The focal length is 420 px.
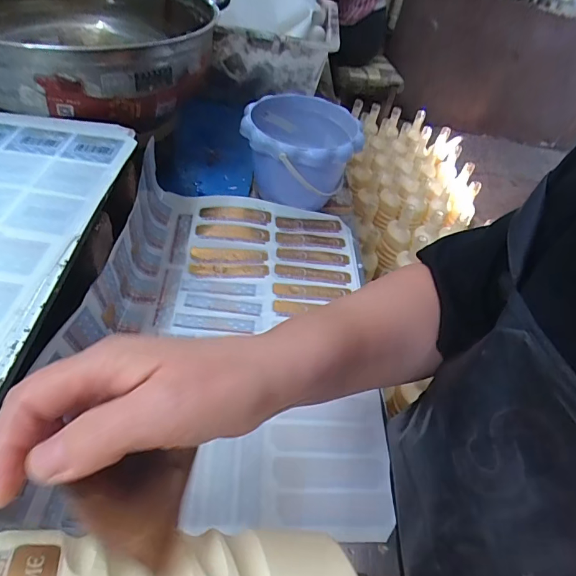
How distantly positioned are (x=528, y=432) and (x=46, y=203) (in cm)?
36.5

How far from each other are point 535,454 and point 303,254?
0.37 metres

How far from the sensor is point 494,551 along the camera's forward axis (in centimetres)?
20.5

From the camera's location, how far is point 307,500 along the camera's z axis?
34.0cm

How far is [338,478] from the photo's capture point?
0.35 m

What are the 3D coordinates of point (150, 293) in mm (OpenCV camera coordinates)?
(-148, 6, 458)

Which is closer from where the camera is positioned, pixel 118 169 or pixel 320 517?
pixel 320 517

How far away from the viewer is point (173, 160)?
1.935 ft

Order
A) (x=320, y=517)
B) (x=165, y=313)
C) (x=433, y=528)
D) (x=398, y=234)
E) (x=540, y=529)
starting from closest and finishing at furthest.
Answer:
1. (x=540, y=529)
2. (x=433, y=528)
3. (x=320, y=517)
4. (x=165, y=313)
5. (x=398, y=234)

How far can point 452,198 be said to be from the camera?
132.2 centimetres

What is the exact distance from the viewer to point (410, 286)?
0.32 meters

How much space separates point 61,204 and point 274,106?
0.33 meters

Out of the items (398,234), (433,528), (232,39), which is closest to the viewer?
(433,528)

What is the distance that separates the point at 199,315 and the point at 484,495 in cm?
31.2

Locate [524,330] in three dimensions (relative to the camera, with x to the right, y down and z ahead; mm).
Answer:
(122, 22, 218)

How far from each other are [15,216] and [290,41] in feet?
1.59

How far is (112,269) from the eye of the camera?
38.7cm

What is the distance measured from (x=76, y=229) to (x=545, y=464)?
0.34 metres

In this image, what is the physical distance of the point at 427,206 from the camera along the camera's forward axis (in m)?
1.31

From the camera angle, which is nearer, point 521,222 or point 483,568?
point 483,568

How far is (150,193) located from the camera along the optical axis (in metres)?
0.51

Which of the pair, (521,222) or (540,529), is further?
(521,222)

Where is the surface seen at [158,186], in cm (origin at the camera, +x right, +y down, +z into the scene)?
(-16.2, -12.8, 53.2)
